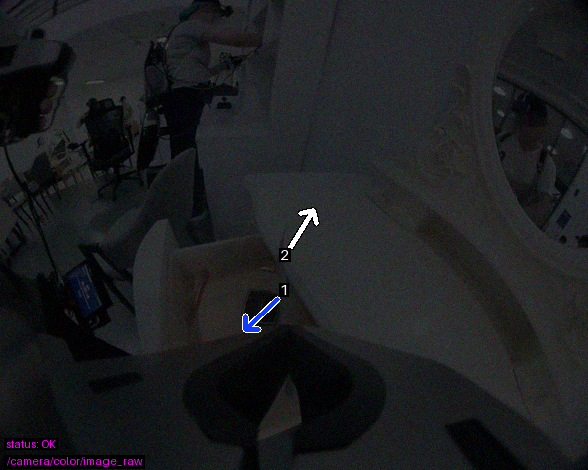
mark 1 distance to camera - 10.7 inches
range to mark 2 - 13.4 inches
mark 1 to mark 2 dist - 10.5 inches
